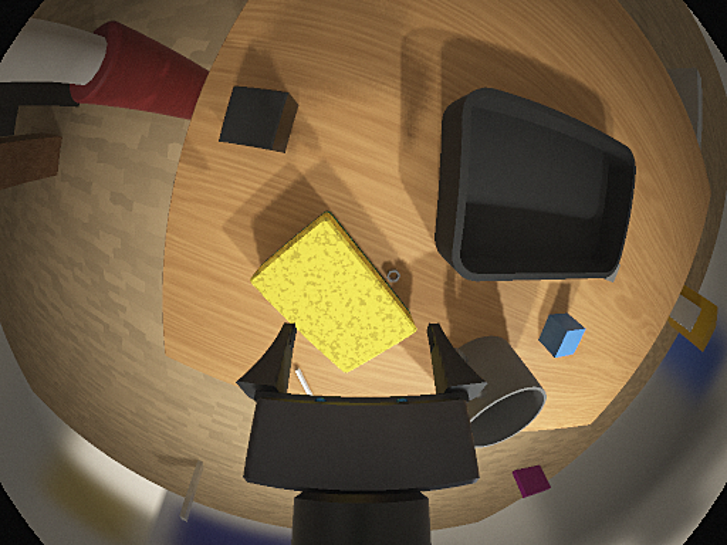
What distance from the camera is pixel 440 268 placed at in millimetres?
210

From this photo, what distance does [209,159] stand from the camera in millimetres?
164

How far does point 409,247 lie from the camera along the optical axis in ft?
0.662

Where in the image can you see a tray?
[530,192]

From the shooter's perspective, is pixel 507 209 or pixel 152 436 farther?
pixel 152 436

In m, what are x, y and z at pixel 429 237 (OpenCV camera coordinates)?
(0.052, -0.027, 0.200)

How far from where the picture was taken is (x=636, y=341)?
0.299m

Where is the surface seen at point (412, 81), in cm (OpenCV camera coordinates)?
(3.6, -13.9, 15.2)

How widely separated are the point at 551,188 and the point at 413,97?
0.144 meters

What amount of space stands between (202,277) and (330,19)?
0.777 feet

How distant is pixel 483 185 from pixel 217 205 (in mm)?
208

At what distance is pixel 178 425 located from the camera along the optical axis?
4.293 feet

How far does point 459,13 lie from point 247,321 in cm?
32.6

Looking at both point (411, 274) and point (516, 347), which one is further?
point (516, 347)

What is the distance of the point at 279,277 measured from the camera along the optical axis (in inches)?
6.87

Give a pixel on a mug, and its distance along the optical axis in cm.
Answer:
(500, 385), 18.3 cm

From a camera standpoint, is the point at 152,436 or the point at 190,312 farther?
the point at 152,436

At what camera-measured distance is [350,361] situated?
20.6 centimetres

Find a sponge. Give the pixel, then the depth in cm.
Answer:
(334, 294), 18.2 cm

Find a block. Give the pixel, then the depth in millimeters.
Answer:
[259, 118], 126 millimeters

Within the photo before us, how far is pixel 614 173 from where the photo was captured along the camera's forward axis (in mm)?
169
